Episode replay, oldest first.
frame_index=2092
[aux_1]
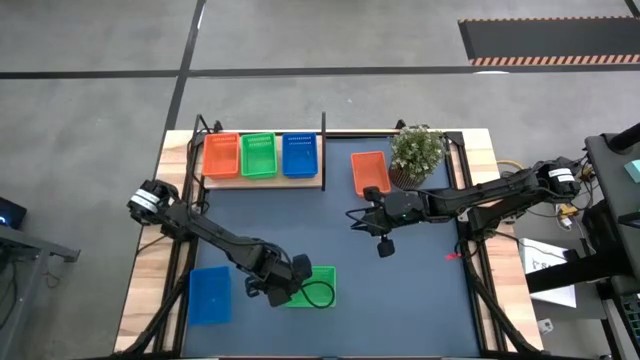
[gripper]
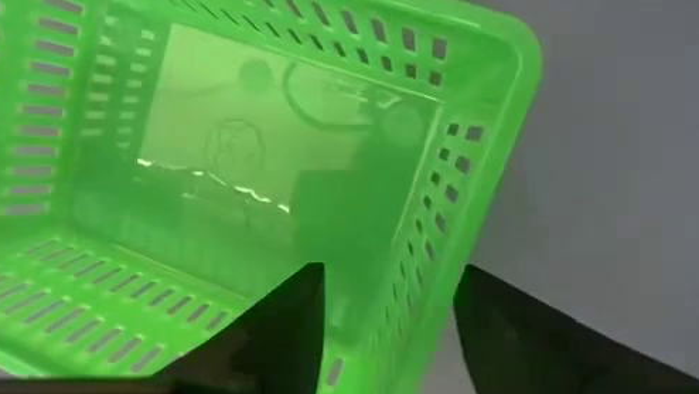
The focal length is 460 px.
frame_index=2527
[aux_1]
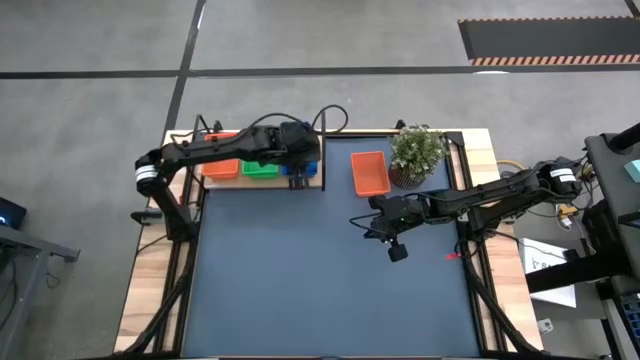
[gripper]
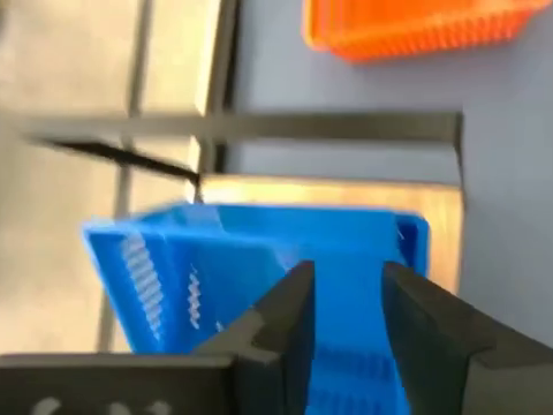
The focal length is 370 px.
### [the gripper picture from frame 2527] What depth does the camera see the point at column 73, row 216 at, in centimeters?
163.8

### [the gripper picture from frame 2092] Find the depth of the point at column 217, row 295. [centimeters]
17.5

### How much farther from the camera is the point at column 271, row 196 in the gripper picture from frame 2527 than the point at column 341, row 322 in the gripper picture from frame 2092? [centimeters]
11.8

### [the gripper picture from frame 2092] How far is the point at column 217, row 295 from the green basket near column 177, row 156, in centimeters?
5.6

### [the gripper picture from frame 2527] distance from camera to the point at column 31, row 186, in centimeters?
177.5

